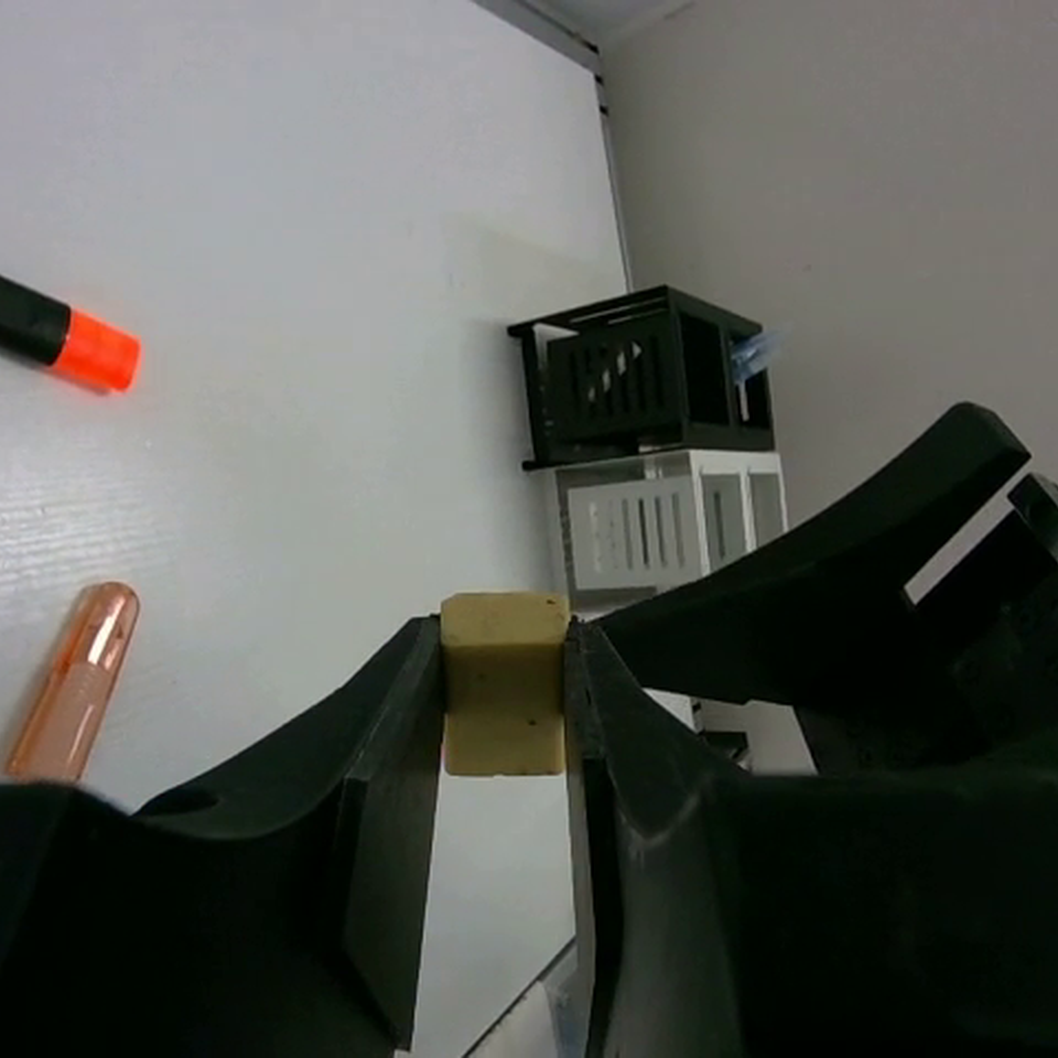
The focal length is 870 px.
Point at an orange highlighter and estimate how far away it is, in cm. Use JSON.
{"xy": [67, 717], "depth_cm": 33.6}
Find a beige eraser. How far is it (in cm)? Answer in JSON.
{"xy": [501, 640], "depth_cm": 13.8}
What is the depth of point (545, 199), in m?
0.706
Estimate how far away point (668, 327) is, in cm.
57.1
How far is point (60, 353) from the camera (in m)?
0.345
